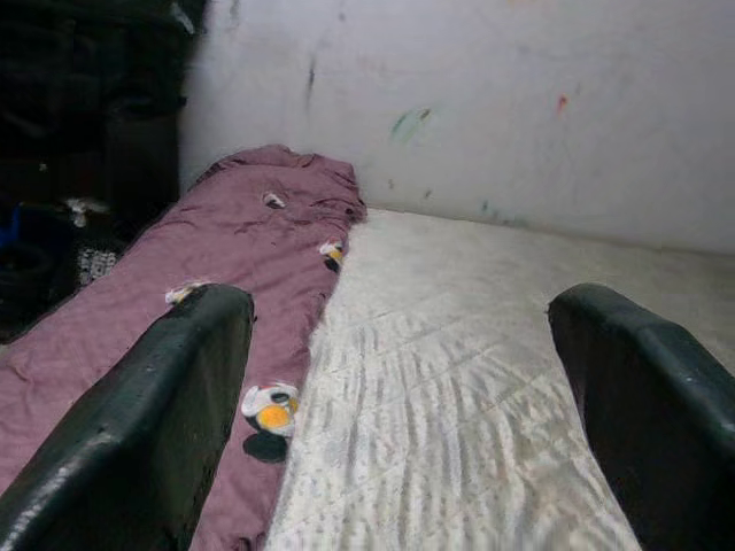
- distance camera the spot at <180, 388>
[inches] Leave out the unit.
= 2.5
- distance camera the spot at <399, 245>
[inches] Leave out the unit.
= 47.6
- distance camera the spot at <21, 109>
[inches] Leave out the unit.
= 39.7
